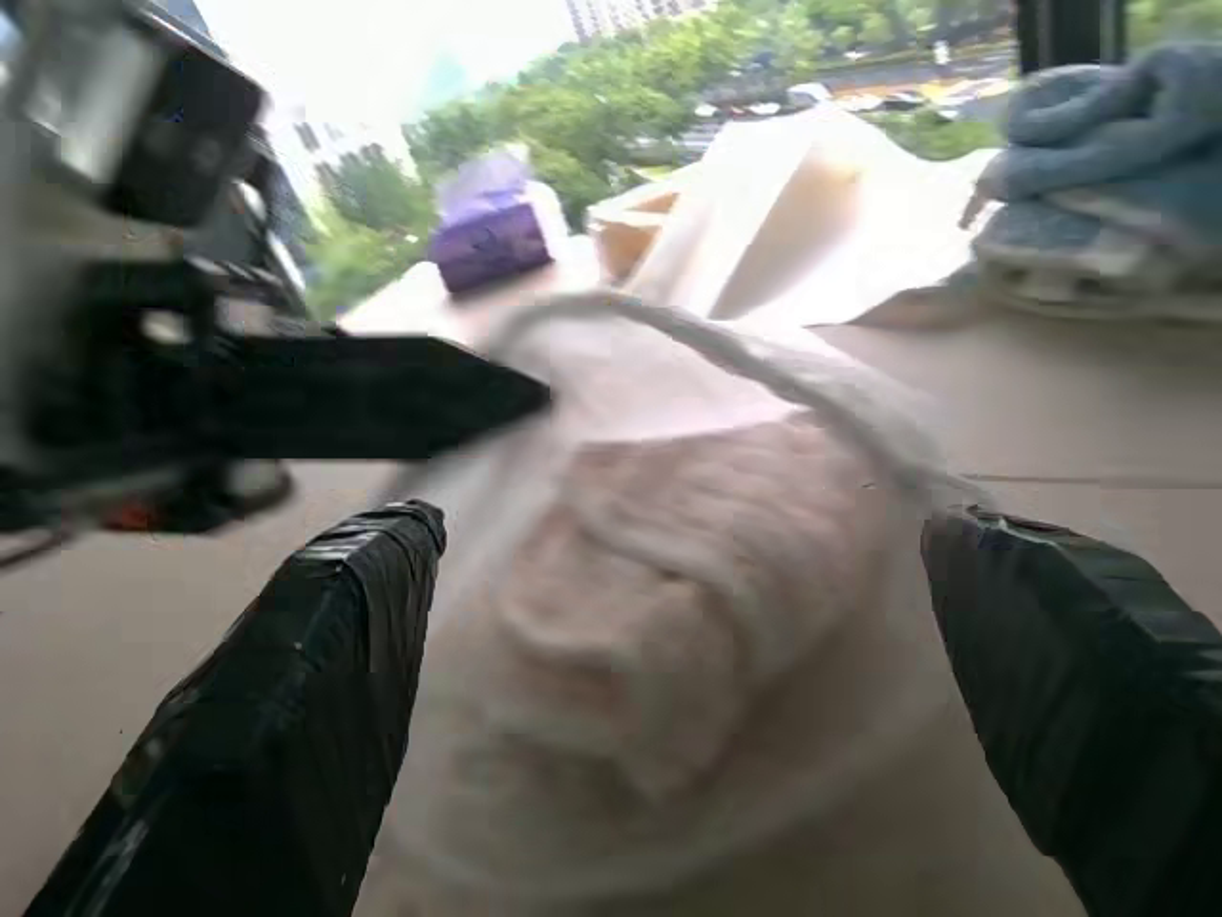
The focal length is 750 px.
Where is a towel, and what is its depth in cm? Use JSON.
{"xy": [1104, 230], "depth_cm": 29.2}
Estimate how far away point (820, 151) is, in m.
0.451
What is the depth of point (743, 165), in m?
0.466
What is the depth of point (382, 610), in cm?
7.8
